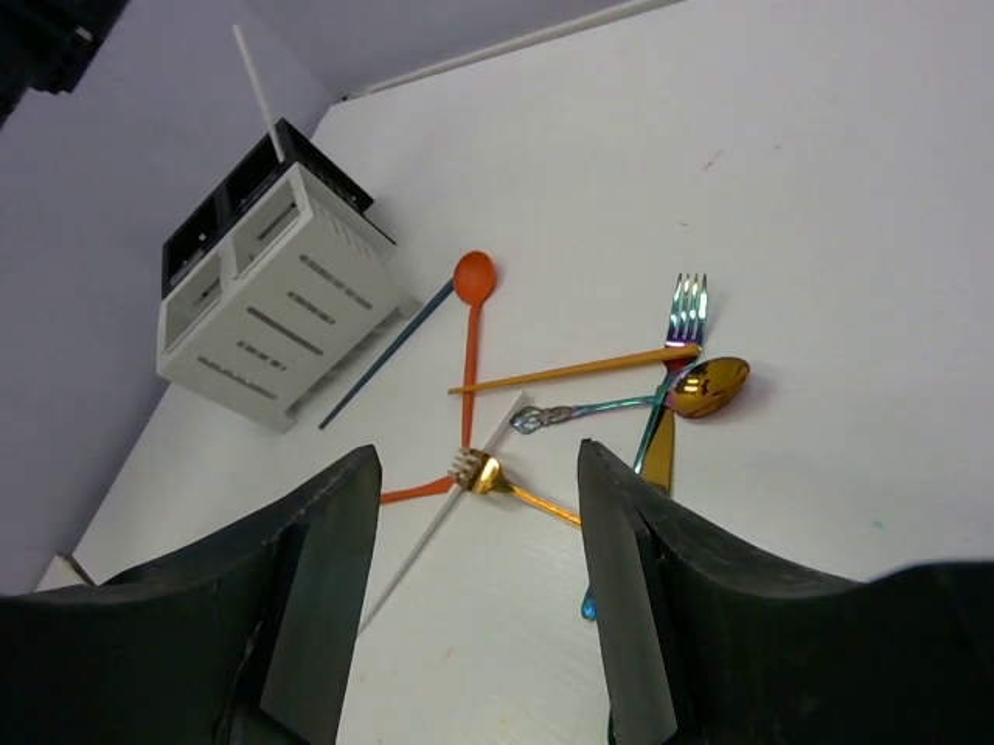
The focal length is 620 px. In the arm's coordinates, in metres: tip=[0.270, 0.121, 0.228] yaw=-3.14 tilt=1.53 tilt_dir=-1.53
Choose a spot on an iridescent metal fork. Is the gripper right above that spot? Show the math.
Iridescent metal fork: at (685, 303)
Spot straight below the gripper: (736, 635)
Error right in the picture ≈ 0.017 m (measured in the arm's xy plane; from this camera angle, the point appears left of the landing spot)
Error up in the picture ≈ 0.190 m
Picture right, in the arm's axes = (cos(yaw), sin(yaw)) = (cos(-3.14), sin(-3.14)) = (-1.000, -0.002)
Picture up, in the arm's axes = (-sin(yaw), cos(yaw)) = (0.002, -1.000)
Move = error right · picture right + error up · picture up = 0.017 · (-1.000, -0.002) + 0.190 · (0.002, -1.000) = (-0.017, -0.190) m
Goal = tip + move = (0.270, 0.121) + (-0.017, -0.190) = (0.253, -0.069) m
Distance to move = √((-0.017)² + (-0.190)²) = 0.191 m
Lined up (within 0.02 m)? 0.191 ≥ 0.02, so no
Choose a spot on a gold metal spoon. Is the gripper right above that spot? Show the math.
Gold metal spoon: at (707, 384)
Spot straight below the gripper: (736, 635)
Error right in the picture ≈ 0.020 m (measured in the arm's xy plane; from this camera angle, the point appears left of the landing spot)
Error up in the picture ≈ 0.122 m
Picture right, in the arm's axes = (cos(yaw), sin(yaw)) = (cos(-3.14), sin(-3.14)) = (-1.000, -0.002)
Picture up, in the arm's axes = (-sin(yaw), cos(yaw)) = (0.002, -1.000)
Move = error right · picture right + error up · picture up = 0.020 · (-1.000, -0.002) + 0.122 · (0.002, -1.000) = (-0.020, -0.122) m
Goal = tip + move = (0.270, 0.121) + (-0.020, -0.122) = (0.250, -0.001) m
Distance to move = √((-0.020)² + (-0.122)²) = 0.124 m
Lined up (within 0.02 m)? 0.124 ≥ 0.02, so no
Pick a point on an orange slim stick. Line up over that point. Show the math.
Orange slim stick: at (566, 371)
Spot straight below the gripper: (736, 635)
Error right in the picture ≈ -0.069 m
Error up in the picture ≈ 0.174 m
Picture right, in the arm's axes = (cos(yaw), sin(yaw)) = (cos(-3.14), sin(-3.14)) = (-1.000, -0.002)
Picture up, in the arm's axes = (-sin(yaw), cos(yaw)) = (0.002, -1.000)
Move = error right · picture right + error up · picture up = -0.069 · (-1.000, -0.002) + 0.174 · (0.002, -1.000) = (0.069, -0.174) m
Goal = tip + move = (0.270, 0.121) + (0.069, -0.174) = (0.339, -0.053) m
Distance to move = √(0.069² + (-0.174)²) = 0.187 m
Lined up before the move (within 0.02 m)? 0.187 ≥ 0.02, so no
